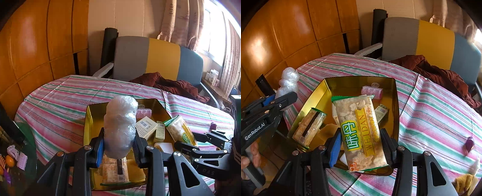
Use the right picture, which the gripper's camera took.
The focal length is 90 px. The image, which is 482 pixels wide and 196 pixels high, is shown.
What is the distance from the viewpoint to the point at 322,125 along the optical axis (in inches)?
10.23

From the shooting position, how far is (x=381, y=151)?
0.317 feet

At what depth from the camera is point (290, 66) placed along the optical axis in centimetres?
61.1

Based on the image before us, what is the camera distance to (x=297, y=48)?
58.5cm

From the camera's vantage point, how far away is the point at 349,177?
6.27 inches

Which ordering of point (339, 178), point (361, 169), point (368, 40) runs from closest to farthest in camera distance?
1. point (361, 169)
2. point (339, 178)
3. point (368, 40)

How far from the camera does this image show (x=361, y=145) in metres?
0.098

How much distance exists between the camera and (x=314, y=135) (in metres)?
0.191

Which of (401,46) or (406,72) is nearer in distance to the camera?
(406,72)

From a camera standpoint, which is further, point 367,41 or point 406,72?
point 367,41

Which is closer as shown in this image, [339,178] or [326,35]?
[339,178]

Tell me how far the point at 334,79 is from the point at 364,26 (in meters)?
1.264

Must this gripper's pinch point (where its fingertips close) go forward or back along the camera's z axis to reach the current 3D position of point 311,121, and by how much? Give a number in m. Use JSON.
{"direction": "forward", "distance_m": 0.071}

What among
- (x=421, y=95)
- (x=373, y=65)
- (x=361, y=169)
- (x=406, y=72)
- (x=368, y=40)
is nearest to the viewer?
(x=361, y=169)

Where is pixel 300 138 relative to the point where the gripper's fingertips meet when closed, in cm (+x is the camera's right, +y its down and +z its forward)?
(-14.0, 3.9, 4.0)

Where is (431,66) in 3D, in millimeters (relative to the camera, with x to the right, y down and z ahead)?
(428, -234, 402)

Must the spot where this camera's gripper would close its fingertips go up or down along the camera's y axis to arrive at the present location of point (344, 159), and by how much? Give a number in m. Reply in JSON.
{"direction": "down", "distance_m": 0.074}

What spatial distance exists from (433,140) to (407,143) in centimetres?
8.6

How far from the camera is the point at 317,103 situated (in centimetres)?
32.2

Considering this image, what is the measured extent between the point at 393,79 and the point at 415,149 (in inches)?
8.47

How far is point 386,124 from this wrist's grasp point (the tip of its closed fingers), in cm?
12.8

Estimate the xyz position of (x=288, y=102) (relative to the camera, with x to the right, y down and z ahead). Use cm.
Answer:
(-11.3, -0.5, 11.1)

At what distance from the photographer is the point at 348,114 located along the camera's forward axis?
112 millimetres

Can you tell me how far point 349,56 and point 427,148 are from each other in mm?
679

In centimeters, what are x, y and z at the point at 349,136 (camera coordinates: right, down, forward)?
(-1.3, 3.5, 10.2)

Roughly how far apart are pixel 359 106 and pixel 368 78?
0.707ft

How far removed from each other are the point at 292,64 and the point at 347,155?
926 millimetres
